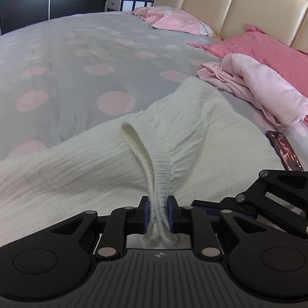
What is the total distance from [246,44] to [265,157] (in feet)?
2.289

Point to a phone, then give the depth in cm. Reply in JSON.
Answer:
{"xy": [284, 148], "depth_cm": 31.4}

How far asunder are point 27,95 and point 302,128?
755mm

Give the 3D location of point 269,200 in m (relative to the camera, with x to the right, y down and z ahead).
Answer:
(0.081, 0.033, 0.104)

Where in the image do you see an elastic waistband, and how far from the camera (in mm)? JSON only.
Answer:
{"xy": [158, 170], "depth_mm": 159}

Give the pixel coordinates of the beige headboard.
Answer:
(277, 18)

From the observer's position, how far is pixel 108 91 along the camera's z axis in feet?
1.077

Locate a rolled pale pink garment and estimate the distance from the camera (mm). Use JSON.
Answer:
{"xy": [265, 87], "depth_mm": 361}

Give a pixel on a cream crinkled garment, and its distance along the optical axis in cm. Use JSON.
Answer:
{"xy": [68, 170], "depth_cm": 16.7}

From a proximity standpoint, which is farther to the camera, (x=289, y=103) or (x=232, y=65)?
(x=232, y=65)

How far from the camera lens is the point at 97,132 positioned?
0.193 meters

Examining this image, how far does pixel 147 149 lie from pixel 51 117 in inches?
8.05

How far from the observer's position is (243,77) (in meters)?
0.380

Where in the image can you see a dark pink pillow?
[301, 63]

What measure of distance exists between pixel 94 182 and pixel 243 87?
0.420 metres

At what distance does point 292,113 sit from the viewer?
0.332m

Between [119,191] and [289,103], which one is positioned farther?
[289,103]

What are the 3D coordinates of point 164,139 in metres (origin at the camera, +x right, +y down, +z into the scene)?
(0.010, -0.014, 0.172)

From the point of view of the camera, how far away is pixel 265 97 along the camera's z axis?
0.356 meters

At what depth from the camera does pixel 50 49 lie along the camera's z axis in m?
0.463

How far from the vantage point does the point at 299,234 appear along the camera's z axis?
7.4 cm

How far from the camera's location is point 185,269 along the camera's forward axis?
5.1cm

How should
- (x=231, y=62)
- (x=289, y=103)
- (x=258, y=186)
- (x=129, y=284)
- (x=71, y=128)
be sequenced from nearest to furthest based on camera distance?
(x=129, y=284) → (x=258, y=186) → (x=71, y=128) → (x=289, y=103) → (x=231, y=62)
